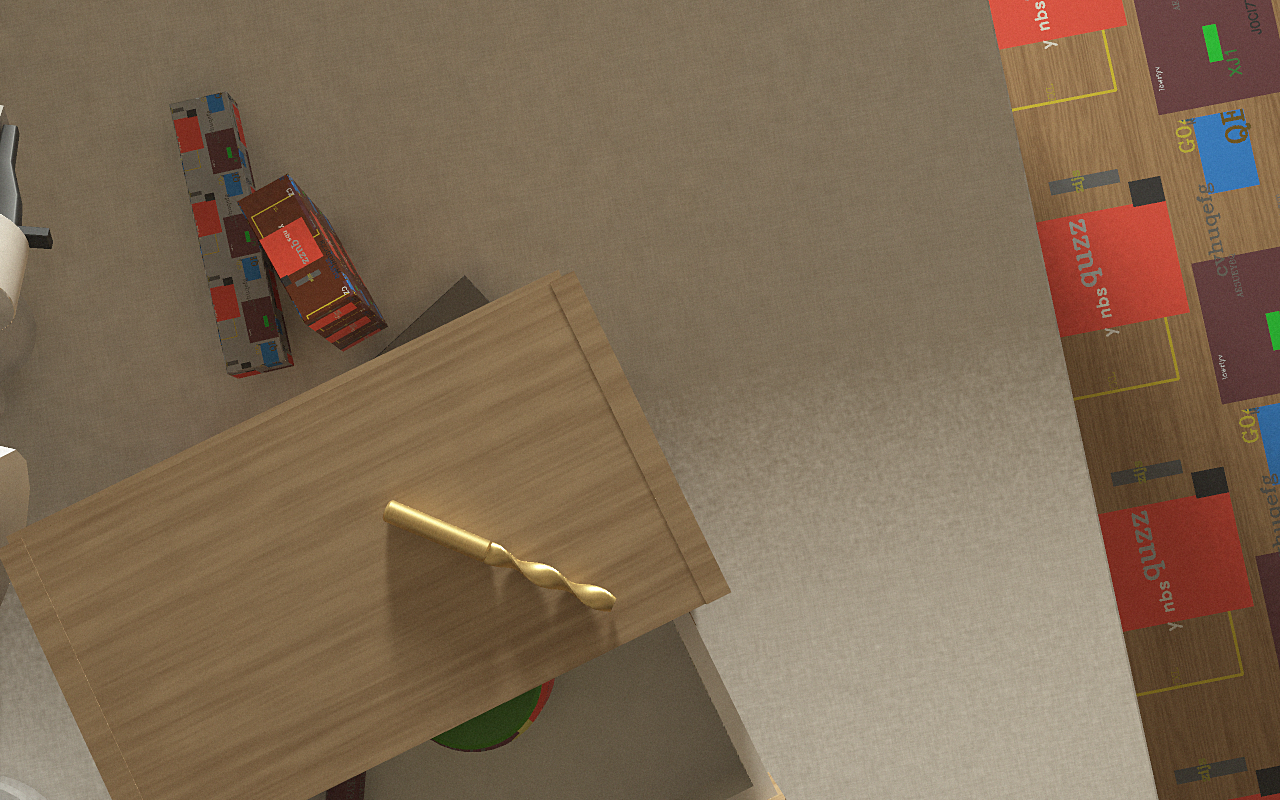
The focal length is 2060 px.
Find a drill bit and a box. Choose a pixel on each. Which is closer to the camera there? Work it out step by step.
Drill bit: pixel (492, 554), depth ≈ 87.8 cm
Box: pixel (230, 236), depth ≈ 152.7 cm
Depths: 87.8 < 152.7
Closer: drill bit
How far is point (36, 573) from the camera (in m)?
0.88
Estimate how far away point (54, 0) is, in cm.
158.4
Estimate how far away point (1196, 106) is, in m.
2.43
